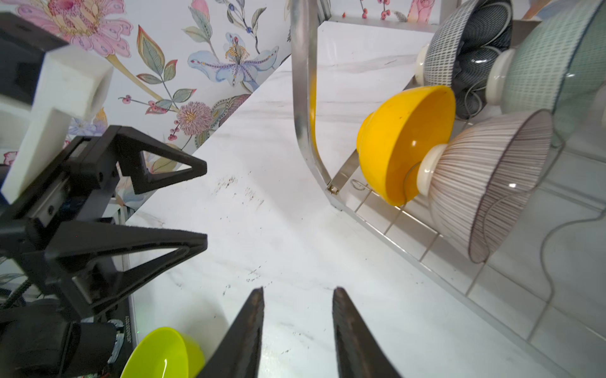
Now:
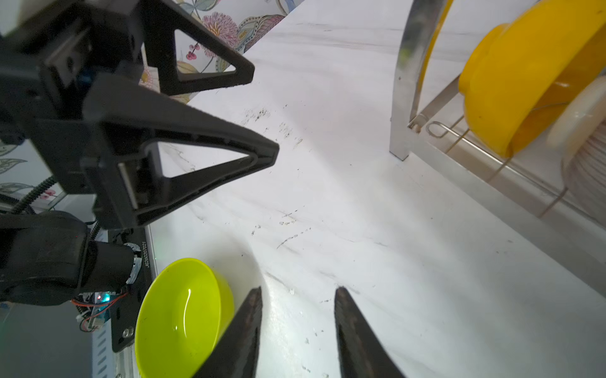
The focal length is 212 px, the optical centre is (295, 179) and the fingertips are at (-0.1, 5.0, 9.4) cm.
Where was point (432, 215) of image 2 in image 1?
[365, 256]
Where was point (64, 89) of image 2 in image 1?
[43, 228]
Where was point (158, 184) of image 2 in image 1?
[111, 280]
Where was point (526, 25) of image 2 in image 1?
[372, 122]
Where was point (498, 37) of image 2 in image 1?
[366, 125]
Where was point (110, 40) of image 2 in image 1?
[83, 180]
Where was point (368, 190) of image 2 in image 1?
[316, 240]
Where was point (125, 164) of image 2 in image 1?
[77, 277]
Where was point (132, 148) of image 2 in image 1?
[82, 266]
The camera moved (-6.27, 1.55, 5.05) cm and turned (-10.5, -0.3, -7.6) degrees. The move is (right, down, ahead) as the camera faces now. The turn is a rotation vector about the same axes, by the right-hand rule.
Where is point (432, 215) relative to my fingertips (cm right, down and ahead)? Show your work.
Same point in image 1: (365, 256)
Lens distortion: small
Without the rotation = (365, 256) rotated by (10.5, 0.3, 7.6) degrees = (355, 223)
Disparity in x = 355 - 432 = -77 px
Pixels from centre = 355 - 295 = 60 px
Depth = (focal length * move right - pixels from centre * move ahead) / disparity = (212 * (-6.27) - 60 * 5.05) / (-77) = (-1329.24 - 303) / (-77) = -1632.24 / (-77) = 21.2 cm
Right of the camera = (x - centre x) * depth / focal length = (432 - 295) * 21.2 / 212 = 13.7 cm
Down from the camera = (y - centre y) * depth / focal length = (215 - 179) * 21.2 / 212 = 3.6 cm
From the fingertips = (right, down, depth) - fingertips = (13.7, 3.6, 21.2) - (-0.1, 5.0, 9.4) = (13.8, -1.4, 11.8) cm
Is that point where the fingertips would close? no
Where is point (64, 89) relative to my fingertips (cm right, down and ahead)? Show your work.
Same point in image 1: (43, 228)
Lens distortion: small, but non-square pixels can throw off triangulation
Depth by eye: about 7.9 cm
Right of the camera: about -8.7 cm
Down from the camera: about -3.1 cm
From the fingertips = (right, down, depth) - fingertips = (-8.7, -3.1, 7.9) - (-0.1, 5.0, 9.4) = (-8.6, -8.1, -1.5) cm
Is that point where the fingertips would close? no
